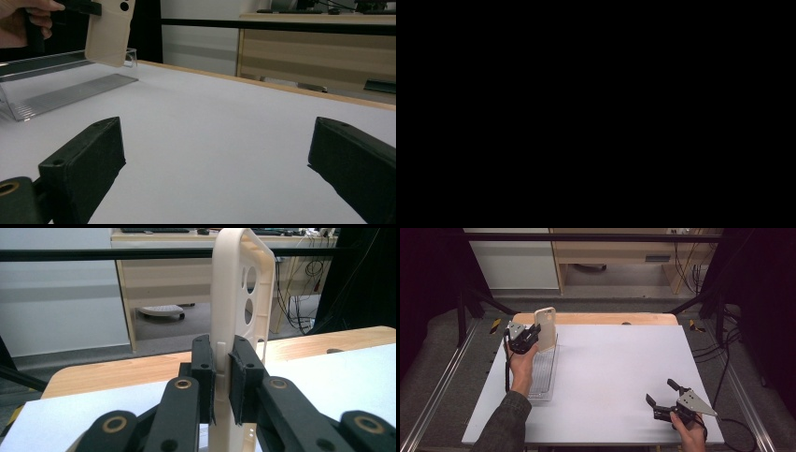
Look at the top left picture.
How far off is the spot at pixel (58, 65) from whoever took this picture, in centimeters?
33.8
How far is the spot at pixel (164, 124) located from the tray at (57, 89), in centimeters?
20.8
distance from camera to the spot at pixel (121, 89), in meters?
0.441
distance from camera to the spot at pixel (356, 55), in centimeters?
115.1
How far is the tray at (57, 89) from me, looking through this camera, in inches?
13.9
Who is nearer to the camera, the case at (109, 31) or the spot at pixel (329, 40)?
case at (109, 31)
